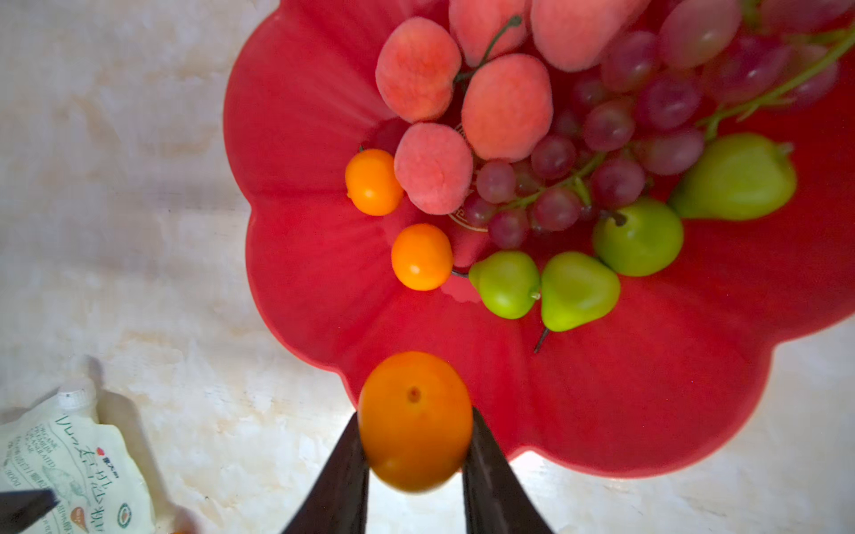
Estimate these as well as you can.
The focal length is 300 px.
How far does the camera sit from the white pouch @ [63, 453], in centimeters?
27.2 centimeters

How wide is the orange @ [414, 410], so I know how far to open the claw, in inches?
1.2 inches

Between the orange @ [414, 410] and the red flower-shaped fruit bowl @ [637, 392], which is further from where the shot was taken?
the red flower-shaped fruit bowl

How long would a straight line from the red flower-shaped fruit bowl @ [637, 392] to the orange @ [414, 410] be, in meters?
0.099 meters

